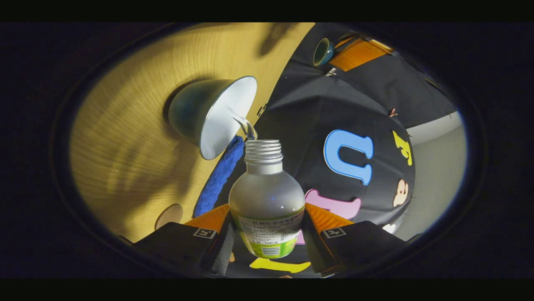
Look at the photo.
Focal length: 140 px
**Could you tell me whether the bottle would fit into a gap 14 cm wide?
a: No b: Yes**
b

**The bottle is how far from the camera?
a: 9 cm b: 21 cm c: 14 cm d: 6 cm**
a

